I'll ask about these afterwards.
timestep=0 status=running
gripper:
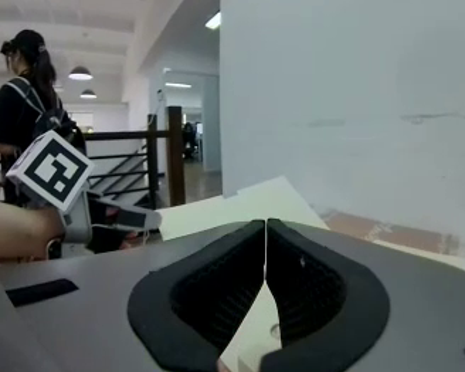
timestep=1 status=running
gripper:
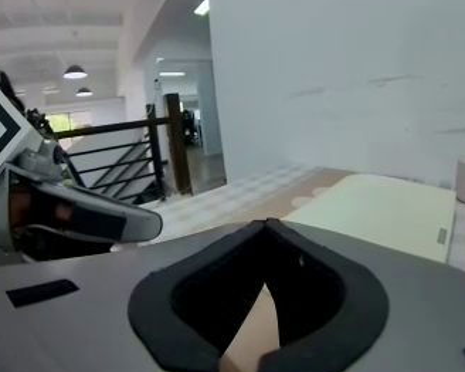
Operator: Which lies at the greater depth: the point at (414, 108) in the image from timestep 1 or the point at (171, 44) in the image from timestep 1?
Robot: The point at (171, 44) in the image from timestep 1
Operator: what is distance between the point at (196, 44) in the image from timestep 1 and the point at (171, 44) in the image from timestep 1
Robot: 0.618 m
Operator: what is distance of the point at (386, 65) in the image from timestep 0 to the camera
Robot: 0.407 m
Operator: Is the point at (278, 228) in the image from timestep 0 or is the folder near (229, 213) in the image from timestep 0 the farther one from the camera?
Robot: The folder near (229, 213) in the image from timestep 0
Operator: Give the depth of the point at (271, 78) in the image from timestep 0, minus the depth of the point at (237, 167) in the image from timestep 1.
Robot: -0.495 m
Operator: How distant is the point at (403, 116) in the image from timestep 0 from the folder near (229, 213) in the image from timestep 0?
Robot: 0.476 m
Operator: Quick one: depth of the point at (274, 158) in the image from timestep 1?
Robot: 0.975 m
